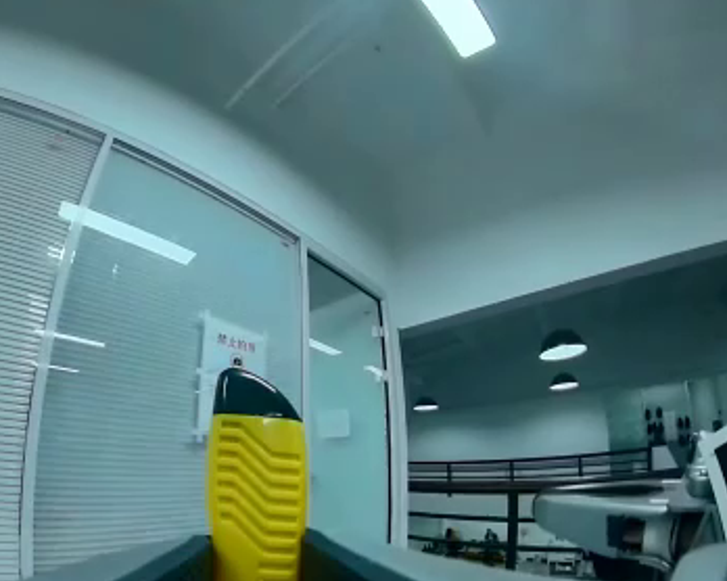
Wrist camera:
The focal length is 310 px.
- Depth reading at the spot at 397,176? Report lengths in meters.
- 2.93 m
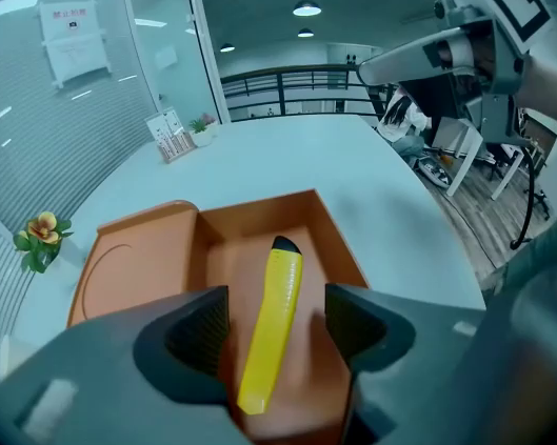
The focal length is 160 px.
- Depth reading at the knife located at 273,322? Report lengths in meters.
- 0.11 m
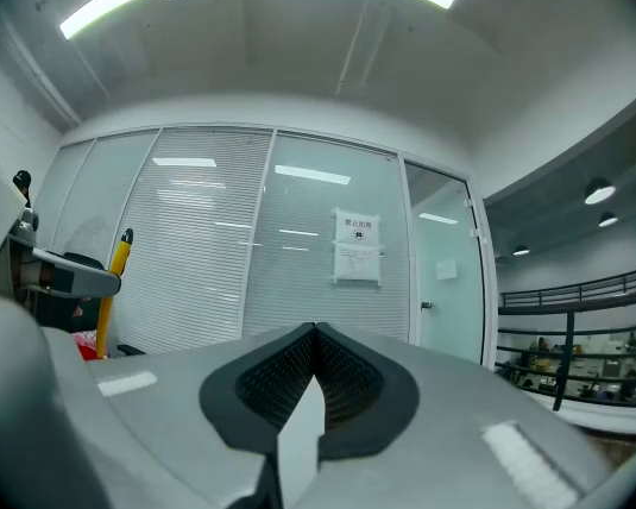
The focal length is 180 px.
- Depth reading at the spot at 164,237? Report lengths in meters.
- 0.96 m
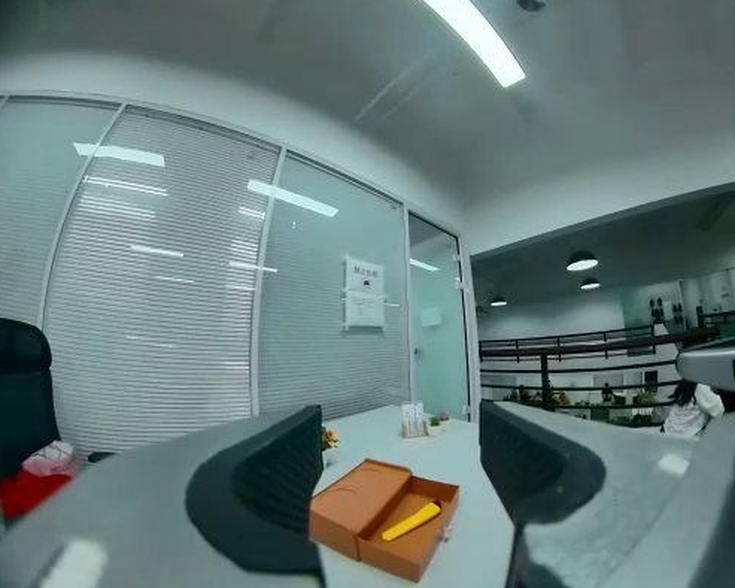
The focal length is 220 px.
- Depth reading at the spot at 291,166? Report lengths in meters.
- 1.34 m
